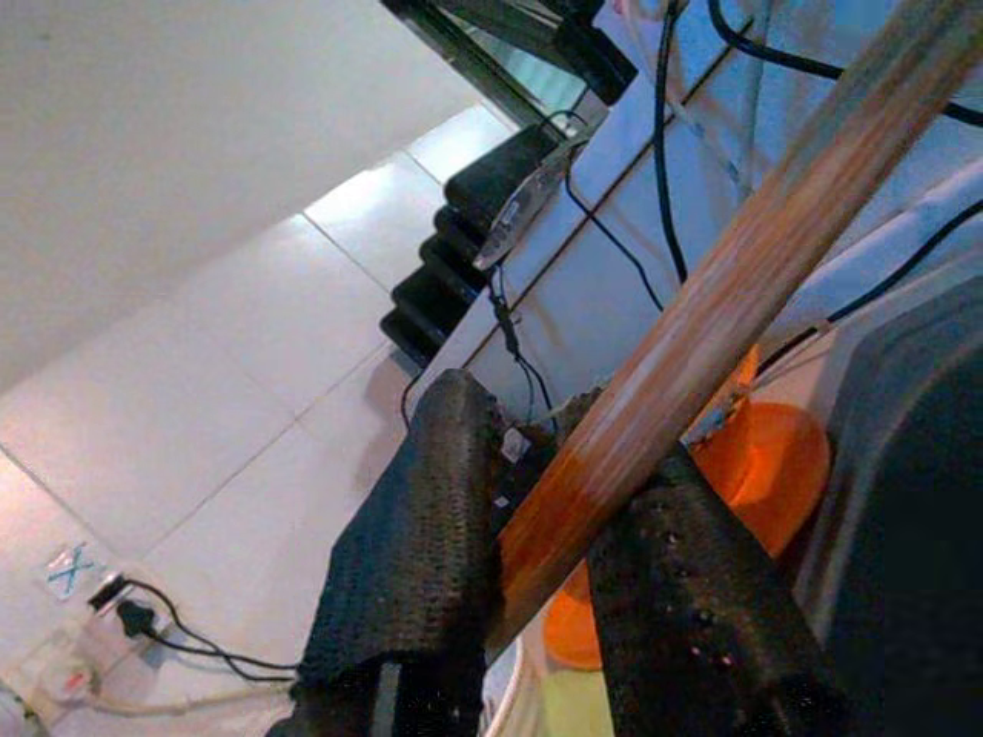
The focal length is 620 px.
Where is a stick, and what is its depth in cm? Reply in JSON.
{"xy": [724, 292], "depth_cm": 7.6}
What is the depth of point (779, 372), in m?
0.47
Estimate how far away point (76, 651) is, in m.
0.67
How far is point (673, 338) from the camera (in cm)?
7.7
